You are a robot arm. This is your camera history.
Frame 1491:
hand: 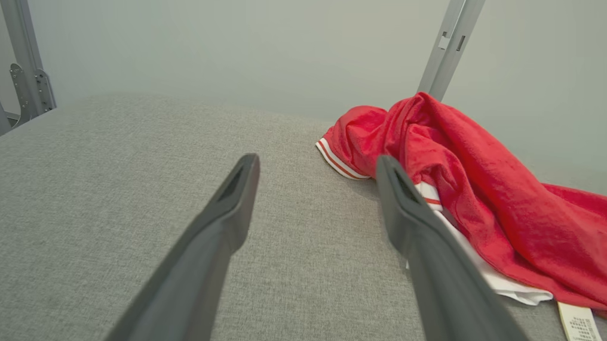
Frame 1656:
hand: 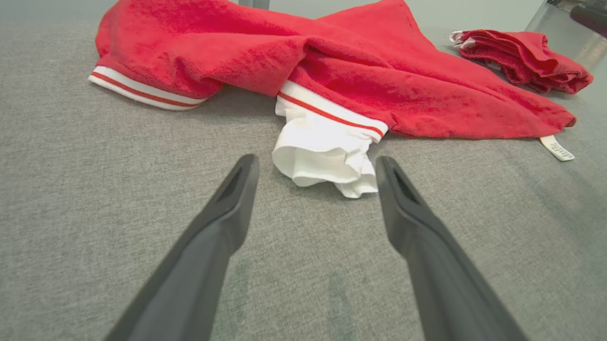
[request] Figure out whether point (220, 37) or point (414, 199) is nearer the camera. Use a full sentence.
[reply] Of point (414, 199) and point (220, 37), the camera is closer to point (414, 199).
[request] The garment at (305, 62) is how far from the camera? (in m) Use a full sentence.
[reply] The range from the camera to the garment at (305, 62) is 0.199 metres.
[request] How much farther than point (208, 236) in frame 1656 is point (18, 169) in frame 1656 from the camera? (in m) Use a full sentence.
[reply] Compared with point (208, 236) in frame 1656, point (18, 169) in frame 1656 is farther from the lens by 0.077 metres.
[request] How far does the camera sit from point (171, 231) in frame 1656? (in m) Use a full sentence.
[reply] The distance between the camera and point (171, 231) in frame 1656 comes out to 0.146 metres.
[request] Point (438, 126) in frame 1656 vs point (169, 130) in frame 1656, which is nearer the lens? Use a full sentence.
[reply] Between point (438, 126) in frame 1656 and point (169, 130) in frame 1656, the one that comes first in depth is point (169, 130) in frame 1656.
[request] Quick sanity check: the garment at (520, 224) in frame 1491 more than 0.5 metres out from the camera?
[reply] No.
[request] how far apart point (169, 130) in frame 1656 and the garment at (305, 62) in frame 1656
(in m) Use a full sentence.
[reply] distance from point (169, 130) in frame 1656 to the garment at (305, 62) in frame 1656 is roughly 0.102 metres
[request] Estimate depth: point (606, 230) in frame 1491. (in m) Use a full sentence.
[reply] From the lens, point (606, 230) in frame 1491 is about 0.280 metres away.
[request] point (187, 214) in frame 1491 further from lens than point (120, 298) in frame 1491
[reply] Yes.
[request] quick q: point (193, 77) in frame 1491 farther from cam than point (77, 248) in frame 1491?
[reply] Yes.
